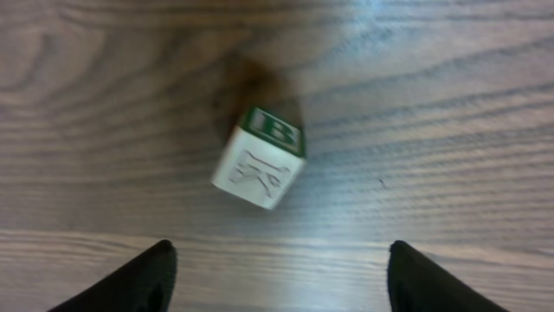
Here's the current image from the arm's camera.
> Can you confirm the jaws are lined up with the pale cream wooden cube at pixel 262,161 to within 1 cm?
No
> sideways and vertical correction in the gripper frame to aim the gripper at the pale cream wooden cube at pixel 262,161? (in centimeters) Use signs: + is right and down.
-0.5, -2.1
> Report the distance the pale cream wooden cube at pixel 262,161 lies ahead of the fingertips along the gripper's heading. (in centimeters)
2.9
